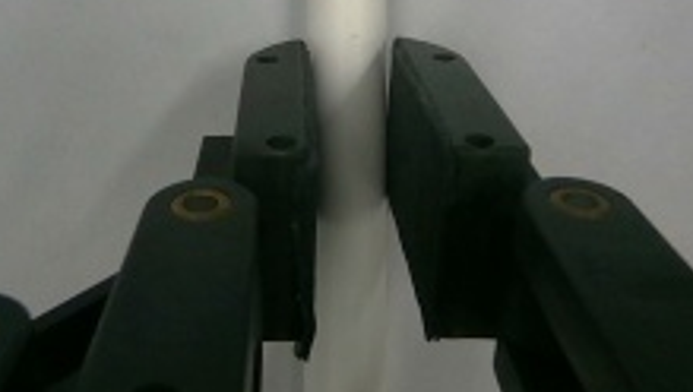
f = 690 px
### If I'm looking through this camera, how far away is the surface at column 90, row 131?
Roughly 0.111 meters

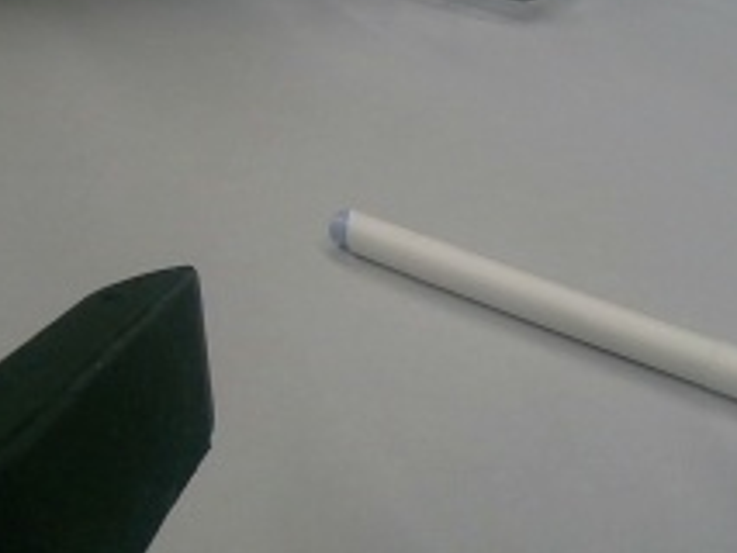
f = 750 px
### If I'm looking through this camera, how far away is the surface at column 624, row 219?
Roughly 0.242 meters

